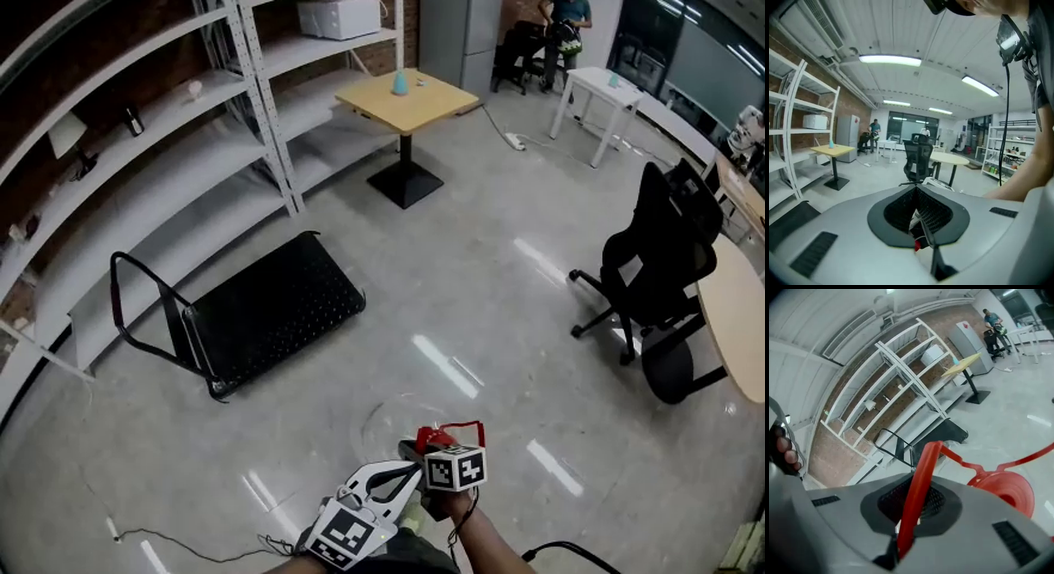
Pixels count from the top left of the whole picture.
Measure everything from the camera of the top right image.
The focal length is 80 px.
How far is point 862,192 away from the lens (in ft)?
4.325

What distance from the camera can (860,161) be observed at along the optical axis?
8.967 ft

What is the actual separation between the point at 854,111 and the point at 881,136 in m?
2.494

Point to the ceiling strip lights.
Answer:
[890,60]

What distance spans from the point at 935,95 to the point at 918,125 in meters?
2.542

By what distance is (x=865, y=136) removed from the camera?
10.535 ft

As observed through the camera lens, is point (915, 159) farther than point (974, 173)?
No

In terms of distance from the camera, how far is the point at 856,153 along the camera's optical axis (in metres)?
2.827

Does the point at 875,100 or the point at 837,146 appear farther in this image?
the point at 875,100

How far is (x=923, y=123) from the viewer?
5.735 metres

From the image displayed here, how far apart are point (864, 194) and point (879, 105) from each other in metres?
5.407

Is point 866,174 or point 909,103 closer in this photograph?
point 866,174

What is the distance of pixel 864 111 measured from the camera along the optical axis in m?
4.214

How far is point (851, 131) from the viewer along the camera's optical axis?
7.812 ft

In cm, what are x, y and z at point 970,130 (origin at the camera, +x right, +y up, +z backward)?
(441.2, 95.2, -546.0)

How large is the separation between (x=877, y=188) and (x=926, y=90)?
3657 mm

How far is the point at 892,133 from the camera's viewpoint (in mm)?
5599

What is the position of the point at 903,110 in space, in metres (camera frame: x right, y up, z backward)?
(-0.552, 2.221, -5.505)
